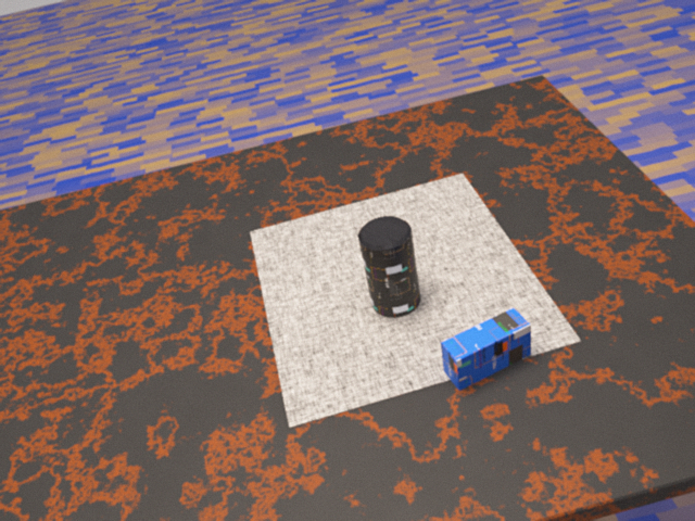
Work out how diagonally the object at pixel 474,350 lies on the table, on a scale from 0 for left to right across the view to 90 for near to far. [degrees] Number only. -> 25
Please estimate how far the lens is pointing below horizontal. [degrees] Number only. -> 39
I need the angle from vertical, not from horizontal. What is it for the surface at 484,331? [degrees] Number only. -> 90
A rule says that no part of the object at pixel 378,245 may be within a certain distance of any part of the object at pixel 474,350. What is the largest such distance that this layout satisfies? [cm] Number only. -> 10.4
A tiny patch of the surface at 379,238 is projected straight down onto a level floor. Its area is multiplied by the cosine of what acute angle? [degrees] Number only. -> 0
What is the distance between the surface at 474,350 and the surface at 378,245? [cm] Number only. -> 16.6
